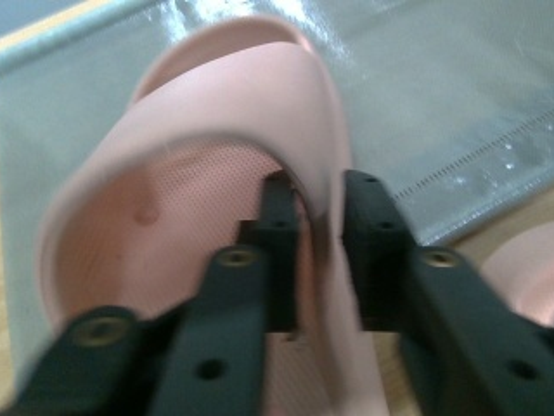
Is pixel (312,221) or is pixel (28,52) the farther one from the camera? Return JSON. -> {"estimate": "pixel (28,52)"}
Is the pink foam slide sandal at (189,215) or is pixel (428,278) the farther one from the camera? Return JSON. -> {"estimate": "pink foam slide sandal at (189,215)"}
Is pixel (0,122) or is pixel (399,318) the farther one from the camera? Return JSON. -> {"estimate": "pixel (0,122)"}
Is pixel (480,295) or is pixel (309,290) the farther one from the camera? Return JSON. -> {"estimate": "pixel (309,290)"}
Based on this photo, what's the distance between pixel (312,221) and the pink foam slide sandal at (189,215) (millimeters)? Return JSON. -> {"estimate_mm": 75}
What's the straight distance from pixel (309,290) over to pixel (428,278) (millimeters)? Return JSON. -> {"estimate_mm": 42}
